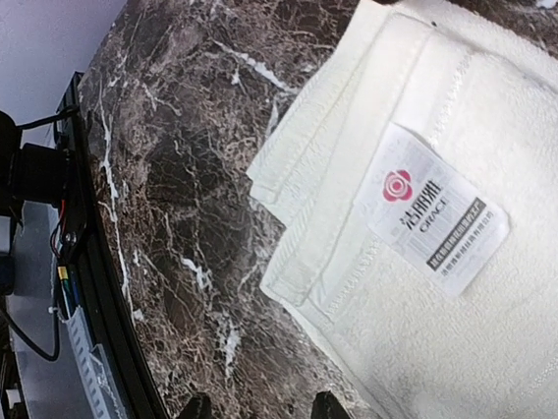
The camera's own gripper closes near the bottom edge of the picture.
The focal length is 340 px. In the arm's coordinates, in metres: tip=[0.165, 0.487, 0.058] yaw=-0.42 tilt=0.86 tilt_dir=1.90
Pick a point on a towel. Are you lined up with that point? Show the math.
Towel: pixel (474, 373)
Going straight down, the gripper lands at: (333, 373)
Error right in the picture ≈ 0.057 m
Error up in the picture ≈ 0.007 m
Picture right, in the arm's axes = (cos(yaw), sin(yaw)) = (cos(-0.42), sin(-0.42)) = (0.913, -0.408)
Picture up, in the arm's axes = (-sin(yaw), cos(yaw)) = (0.408, 0.913)
Move = error right × picture right + error up × picture up = 0.057 × (0.913, -0.408) + 0.007 × (0.408, 0.913) = (0.055, -0.017) m
Goal = tip + move = (0.165, 0.487) + (0.055, -0.017) = (0.220, 0.470) m
Distance to move = √(0.055² + (-0.017)²) = 0.058 m
Lined up (within 0.02 m)? 0.058 ≥ 0.02, so no
